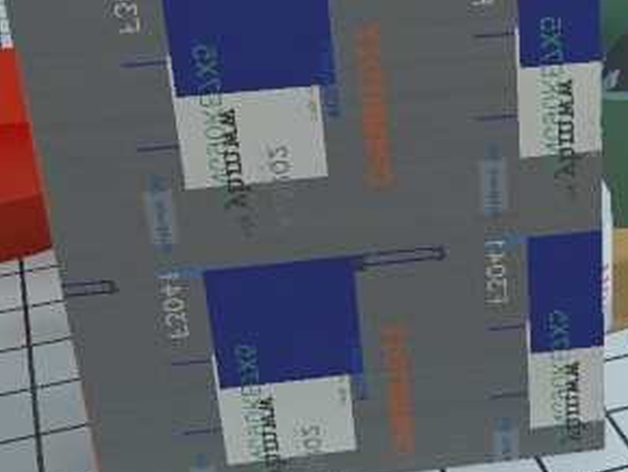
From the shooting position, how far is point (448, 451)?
61.2 centimetres

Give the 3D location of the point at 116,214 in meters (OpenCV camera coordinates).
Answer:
(-0.071, -0.008, 0.559)

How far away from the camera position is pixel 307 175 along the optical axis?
0.553 meters

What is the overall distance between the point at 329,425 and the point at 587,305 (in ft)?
0.376

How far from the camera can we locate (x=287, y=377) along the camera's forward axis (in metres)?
0.593

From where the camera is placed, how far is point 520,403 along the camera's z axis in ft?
1.977

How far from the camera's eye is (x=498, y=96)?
0.540m

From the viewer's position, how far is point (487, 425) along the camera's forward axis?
0.607m

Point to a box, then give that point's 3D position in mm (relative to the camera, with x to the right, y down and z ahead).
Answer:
(314, 109), at (0, -46, 541)

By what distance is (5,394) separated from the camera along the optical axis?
0.706 m

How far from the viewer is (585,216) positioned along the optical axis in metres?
0.564

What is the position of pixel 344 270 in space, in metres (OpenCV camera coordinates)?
(0.012, 0.013, 0.572)
